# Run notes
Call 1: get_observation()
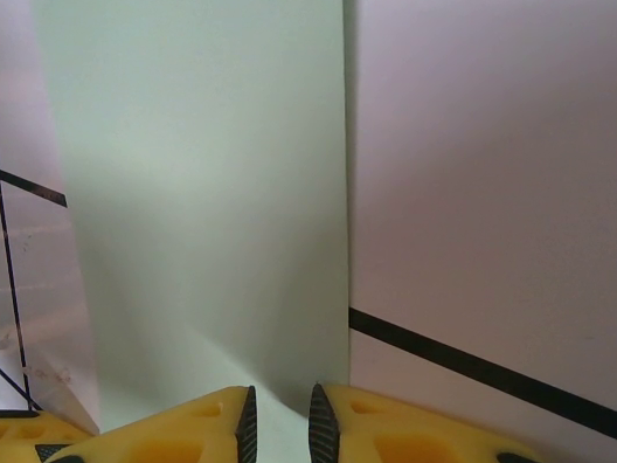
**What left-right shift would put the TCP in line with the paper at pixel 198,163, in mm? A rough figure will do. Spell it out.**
Twenty millimetres to the left.

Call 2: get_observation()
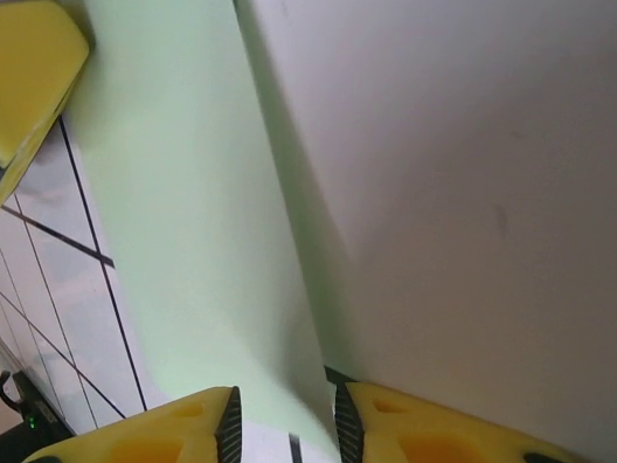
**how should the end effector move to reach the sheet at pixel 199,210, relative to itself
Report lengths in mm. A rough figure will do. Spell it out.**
Twenty-two millimetres to the left / twenty-eight millimetres up / thirty-six millimetres forward.

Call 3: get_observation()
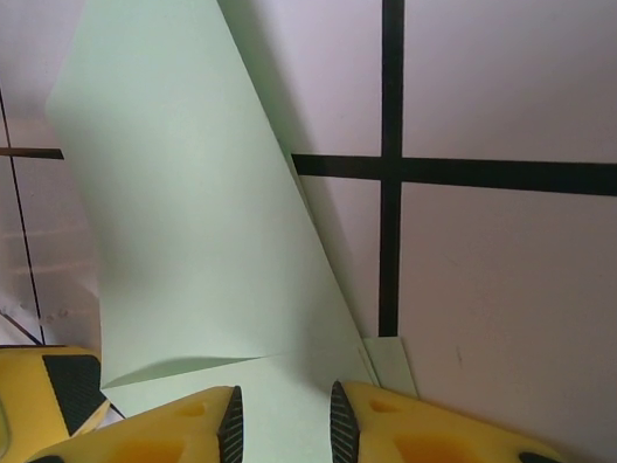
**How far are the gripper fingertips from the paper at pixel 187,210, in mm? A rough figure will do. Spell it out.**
Fifty-five millimetres.

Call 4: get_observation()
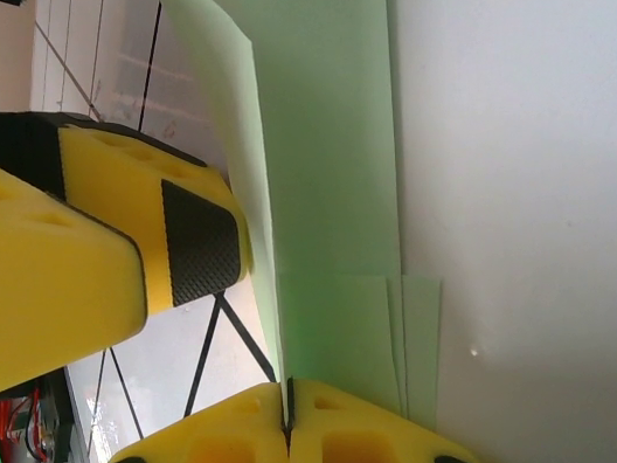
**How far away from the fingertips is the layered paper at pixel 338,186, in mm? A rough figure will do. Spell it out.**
Forty-six millimetres.

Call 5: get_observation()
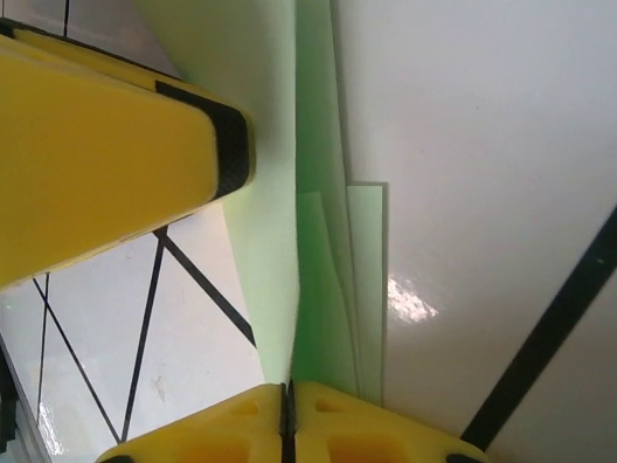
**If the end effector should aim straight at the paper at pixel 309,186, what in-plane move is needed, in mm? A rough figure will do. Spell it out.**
Four millimetres to the right / forty-one millimetres up.

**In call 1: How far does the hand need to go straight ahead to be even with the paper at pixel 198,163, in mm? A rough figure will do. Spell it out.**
Twenty-eight millimetres.

